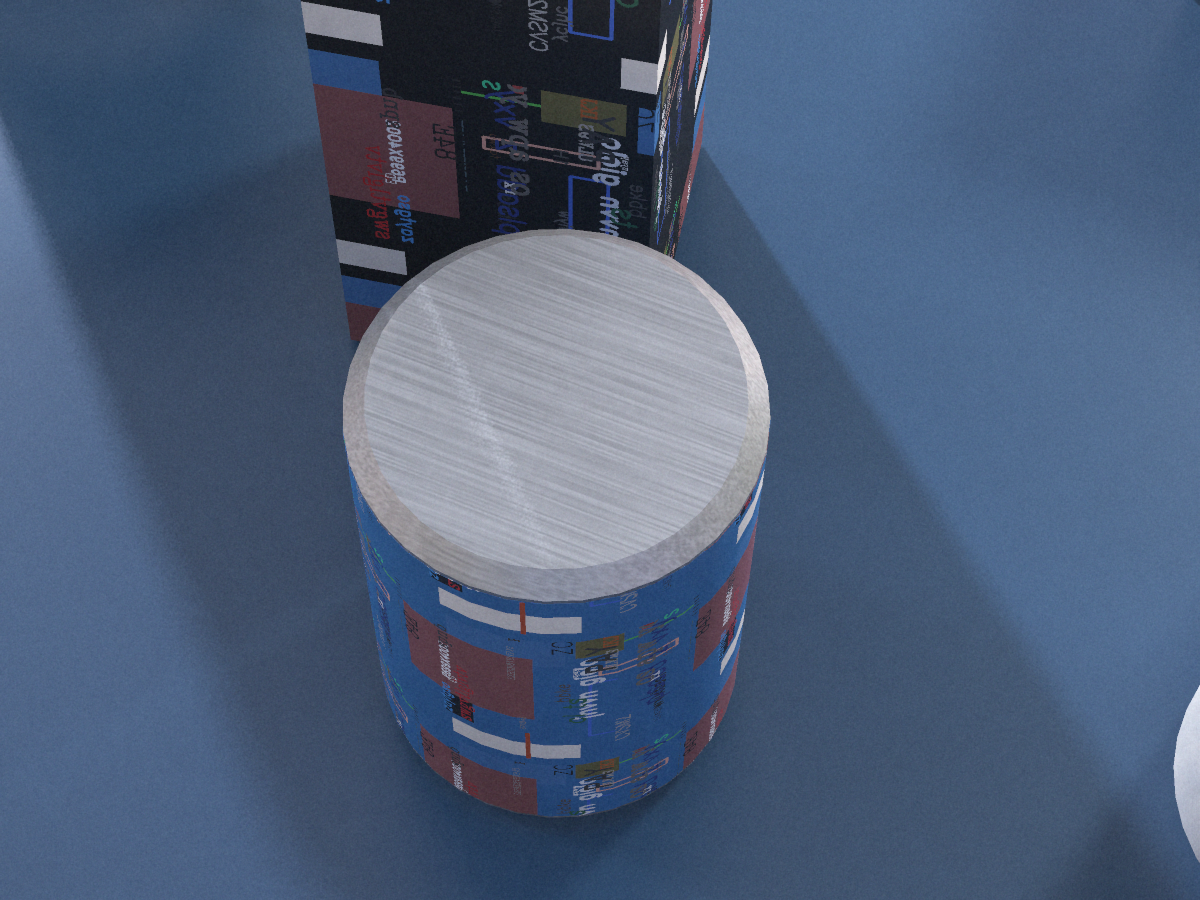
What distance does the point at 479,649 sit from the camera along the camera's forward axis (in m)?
0.45

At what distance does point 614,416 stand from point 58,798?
6.26 inches

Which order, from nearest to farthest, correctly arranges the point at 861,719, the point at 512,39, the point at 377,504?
the point at 377,504 < the point at 512,39 < the point at 861,719

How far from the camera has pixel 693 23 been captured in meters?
0.52

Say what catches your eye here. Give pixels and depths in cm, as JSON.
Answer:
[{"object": "can", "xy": [557, 514], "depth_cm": 42.8}]

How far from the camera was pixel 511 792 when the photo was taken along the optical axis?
19.89 inches

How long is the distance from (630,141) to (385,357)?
72 millimetres

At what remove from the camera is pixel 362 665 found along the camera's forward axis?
1.753 feet

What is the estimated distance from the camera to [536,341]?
1.458ft

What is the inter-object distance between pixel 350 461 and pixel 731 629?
0.287 ft

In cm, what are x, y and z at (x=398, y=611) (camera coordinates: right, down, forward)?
(-3.6, 2.9, 46.0)

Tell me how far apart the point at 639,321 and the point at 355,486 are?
57 mm

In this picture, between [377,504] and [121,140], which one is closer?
[377,504]

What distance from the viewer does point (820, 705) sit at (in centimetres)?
53.1

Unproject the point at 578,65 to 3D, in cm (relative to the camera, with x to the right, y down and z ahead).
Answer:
(-0.4, -7.0, 46.6)

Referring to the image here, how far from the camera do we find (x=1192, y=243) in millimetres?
587

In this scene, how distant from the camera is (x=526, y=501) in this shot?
429mm

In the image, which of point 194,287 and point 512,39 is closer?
point 512,39
